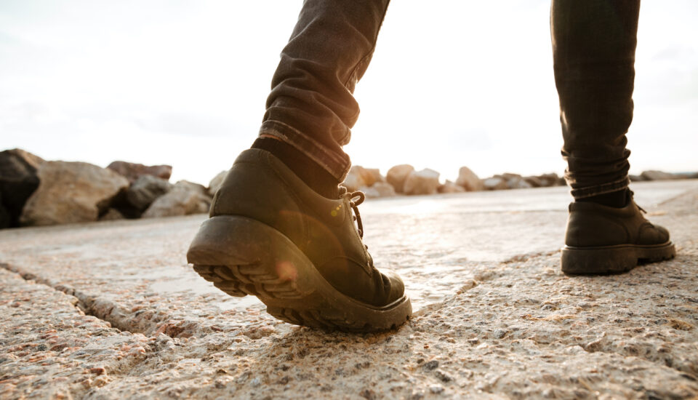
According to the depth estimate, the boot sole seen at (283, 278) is 51.5 cm from the camera.
